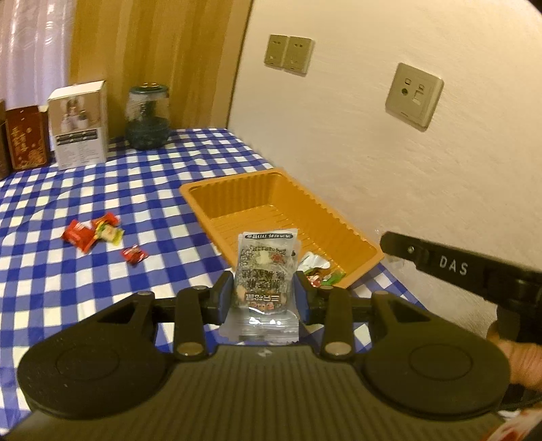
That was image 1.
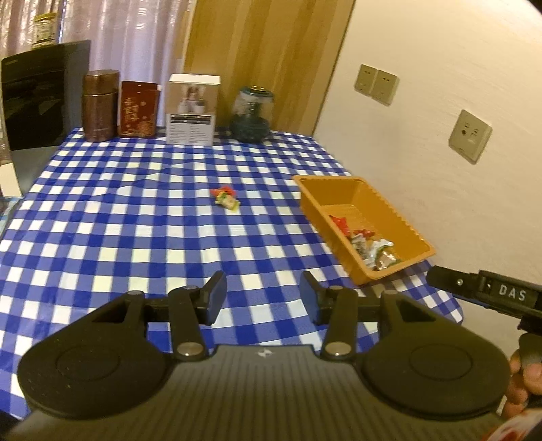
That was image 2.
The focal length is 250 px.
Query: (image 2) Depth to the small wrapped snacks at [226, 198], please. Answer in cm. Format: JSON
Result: {"value_cm": 48.5}
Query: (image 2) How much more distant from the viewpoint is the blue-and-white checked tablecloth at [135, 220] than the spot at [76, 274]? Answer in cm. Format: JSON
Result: {"value_cm": 12.0}
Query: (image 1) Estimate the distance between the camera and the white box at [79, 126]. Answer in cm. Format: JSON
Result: {"value_cm": 43.2}
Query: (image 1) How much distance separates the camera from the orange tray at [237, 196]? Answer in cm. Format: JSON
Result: {"value_cm": 45.6}
